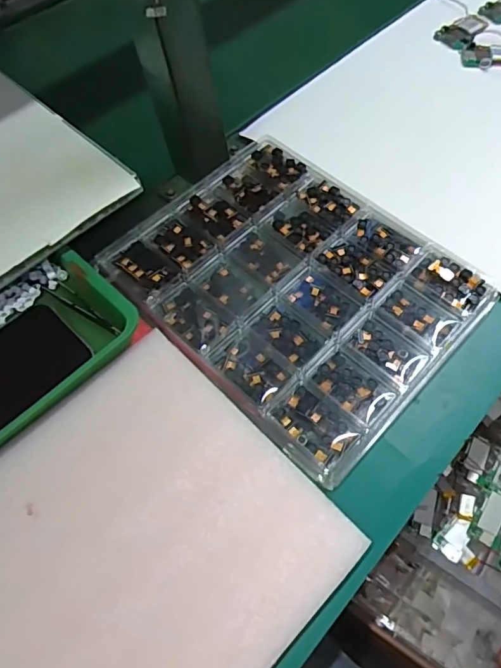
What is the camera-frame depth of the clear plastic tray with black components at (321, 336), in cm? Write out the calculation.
Edges: (199, 182), (415, 396)
Actual size across the view ≈ 25.4 cm
Size in the image = √((415 − 199)² + (396 − 182)²) = 304 px
Focal length ≈ 490 px
Depth = focal length × actual size / size in the image = 490 × 25.4 / 304 = 40.9 cm
